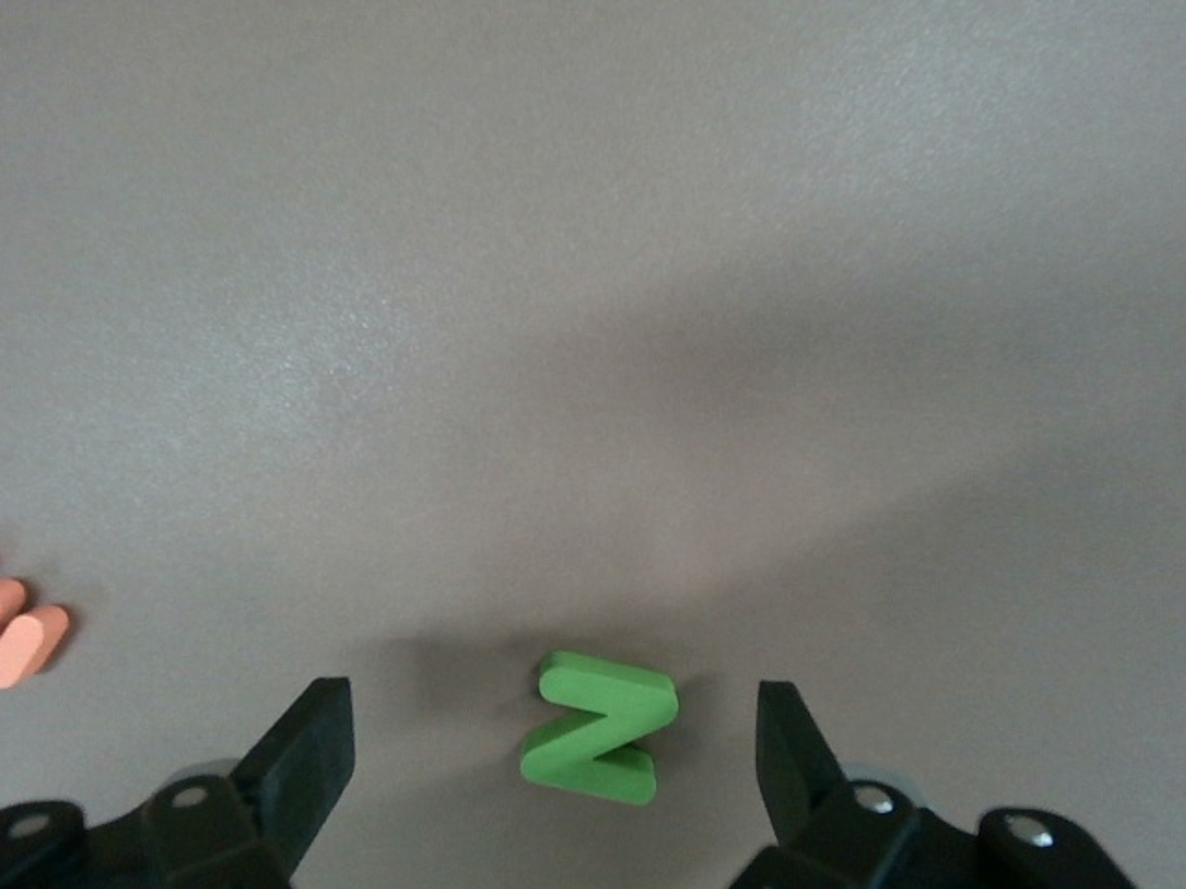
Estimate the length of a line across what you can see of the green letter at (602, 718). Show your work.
Real size ≈ 3.2 cm
Edge pixels: (585, 793), (615, 662)
Size in pixels = sqrt((615 - 585)^2 + (793 - 662)^2) = 134 px
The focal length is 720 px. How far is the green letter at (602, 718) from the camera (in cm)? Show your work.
Depth = focal length * real size / size in pixels = 720 * 3.2 / 134 = 17.2 cm
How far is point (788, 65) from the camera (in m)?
0.150
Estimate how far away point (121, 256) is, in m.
0.157
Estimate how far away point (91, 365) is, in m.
0.160
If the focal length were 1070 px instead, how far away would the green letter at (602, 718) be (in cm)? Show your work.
Depth = focal length * real size / size in pixels = 1070 * 3.2 / 134 = 25.6 cm
